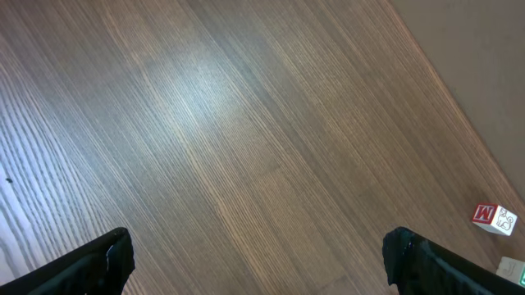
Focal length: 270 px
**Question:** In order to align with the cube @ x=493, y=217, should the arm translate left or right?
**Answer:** Right.

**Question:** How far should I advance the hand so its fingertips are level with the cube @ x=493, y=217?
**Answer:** Around 203 millimetres.

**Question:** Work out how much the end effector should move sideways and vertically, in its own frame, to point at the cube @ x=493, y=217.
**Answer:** 306 millimetres to the right / 164 millimetres down.

